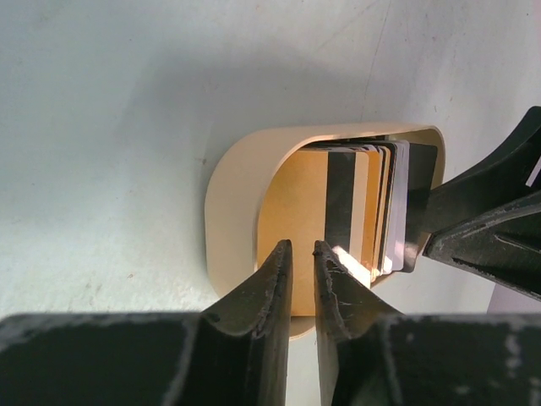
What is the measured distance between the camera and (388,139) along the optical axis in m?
0.22

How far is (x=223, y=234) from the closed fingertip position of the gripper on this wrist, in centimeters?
3.5

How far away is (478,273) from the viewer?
0.18 meters

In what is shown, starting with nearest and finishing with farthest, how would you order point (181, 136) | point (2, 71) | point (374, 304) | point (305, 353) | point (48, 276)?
point (374, 304) < point (2, 71) < point (48, 276) < point (181, 136) < point (305, 353)

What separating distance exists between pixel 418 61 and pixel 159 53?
0.730 ft

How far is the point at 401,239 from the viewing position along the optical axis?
219 millimetres

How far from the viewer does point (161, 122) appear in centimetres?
15.5

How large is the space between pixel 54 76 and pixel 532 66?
0.67 meters

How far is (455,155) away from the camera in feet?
1.28

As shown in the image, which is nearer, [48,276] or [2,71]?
[2,71]

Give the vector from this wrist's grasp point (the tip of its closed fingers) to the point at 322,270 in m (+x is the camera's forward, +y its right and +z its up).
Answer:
(-0.042, 0.002, -0.002)

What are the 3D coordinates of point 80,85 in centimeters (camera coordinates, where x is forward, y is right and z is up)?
(13.2, -6.5, 4.1)

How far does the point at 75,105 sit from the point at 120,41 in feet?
0.09

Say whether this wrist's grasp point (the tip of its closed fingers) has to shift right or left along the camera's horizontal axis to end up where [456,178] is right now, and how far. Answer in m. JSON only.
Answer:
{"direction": "right", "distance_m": 0.107}

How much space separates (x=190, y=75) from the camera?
158mm

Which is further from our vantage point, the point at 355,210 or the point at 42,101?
the point at 355,210

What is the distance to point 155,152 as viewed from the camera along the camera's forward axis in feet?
0.51

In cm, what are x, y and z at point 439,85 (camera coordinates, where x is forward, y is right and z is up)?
(32.4, 15.7, 10.9)

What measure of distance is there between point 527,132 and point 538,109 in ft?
0.07

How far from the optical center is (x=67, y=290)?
0.14 metres

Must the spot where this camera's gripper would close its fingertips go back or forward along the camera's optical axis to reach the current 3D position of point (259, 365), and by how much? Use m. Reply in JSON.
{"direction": "back", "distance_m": 0.097}

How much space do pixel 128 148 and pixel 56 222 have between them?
37 mm

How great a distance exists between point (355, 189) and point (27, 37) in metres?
0.14

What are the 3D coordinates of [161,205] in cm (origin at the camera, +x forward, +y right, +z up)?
(16.3, -4.7, -0.1)

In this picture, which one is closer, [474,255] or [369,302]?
[369,302]

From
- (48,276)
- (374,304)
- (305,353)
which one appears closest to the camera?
(374,304)

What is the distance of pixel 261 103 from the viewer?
187 millimetres
